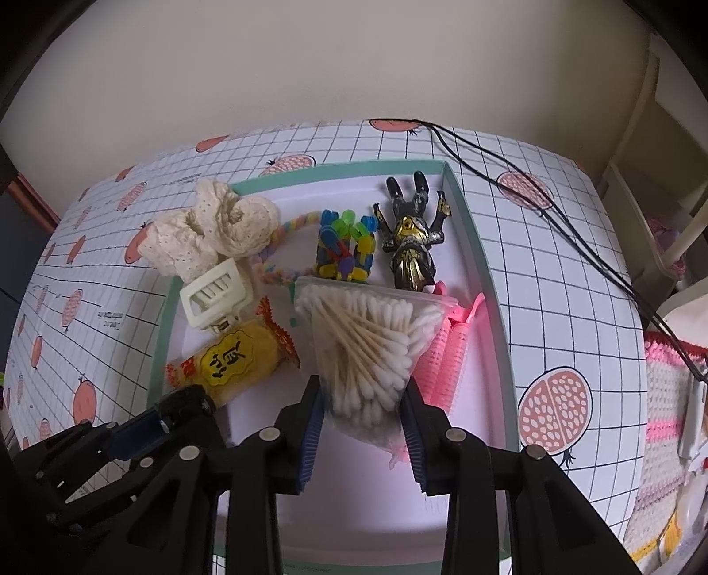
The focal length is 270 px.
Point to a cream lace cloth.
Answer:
[212,229]

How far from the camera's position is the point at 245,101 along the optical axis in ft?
1.060

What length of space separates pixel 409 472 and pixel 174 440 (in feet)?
0.426

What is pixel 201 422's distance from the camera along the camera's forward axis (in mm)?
119

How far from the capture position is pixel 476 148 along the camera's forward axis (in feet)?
0.841

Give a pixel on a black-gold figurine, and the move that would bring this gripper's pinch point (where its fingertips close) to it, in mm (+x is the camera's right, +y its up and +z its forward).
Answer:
[411, 239], offset (33, 82, 39)

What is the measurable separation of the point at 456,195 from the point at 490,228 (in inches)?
1.71

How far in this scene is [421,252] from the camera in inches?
6.34

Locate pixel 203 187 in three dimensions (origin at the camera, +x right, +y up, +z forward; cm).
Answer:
(-11.3, 9.0, 16.2)

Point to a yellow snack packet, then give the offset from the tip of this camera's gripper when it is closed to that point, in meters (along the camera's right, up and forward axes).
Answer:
[234, 358], offset (-0.075, 0.008, 0.020)

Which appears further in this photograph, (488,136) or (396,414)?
(488,136)

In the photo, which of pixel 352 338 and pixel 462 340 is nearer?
pixel 352 338

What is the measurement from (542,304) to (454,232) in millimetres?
91

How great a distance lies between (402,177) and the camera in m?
0.220

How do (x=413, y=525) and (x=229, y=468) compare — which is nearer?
(x=229, y=468)

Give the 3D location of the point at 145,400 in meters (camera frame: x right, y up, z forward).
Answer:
(-0.182, -0.077, 0.172)

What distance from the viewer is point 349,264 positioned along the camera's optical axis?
0.162 meters

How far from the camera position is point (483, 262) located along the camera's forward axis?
0.160m

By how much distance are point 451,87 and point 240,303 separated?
0.381m

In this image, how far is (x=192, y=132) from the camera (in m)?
0.366
